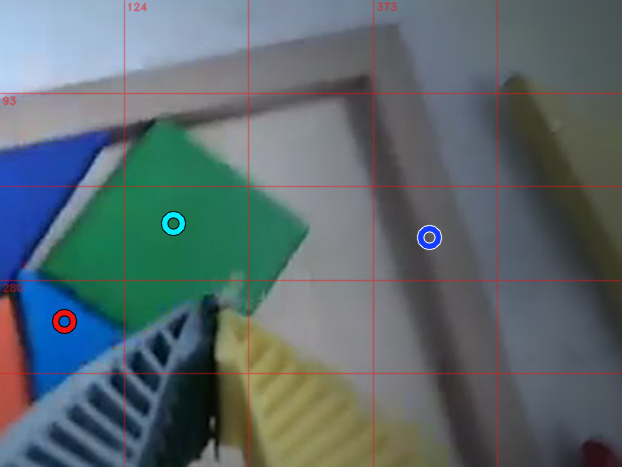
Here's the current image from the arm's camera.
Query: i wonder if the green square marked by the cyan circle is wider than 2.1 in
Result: no
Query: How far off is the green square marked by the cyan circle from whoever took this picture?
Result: ~6.2 in
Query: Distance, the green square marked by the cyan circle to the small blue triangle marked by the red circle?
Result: ~1.0 in
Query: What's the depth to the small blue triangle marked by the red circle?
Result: ~5.9 in
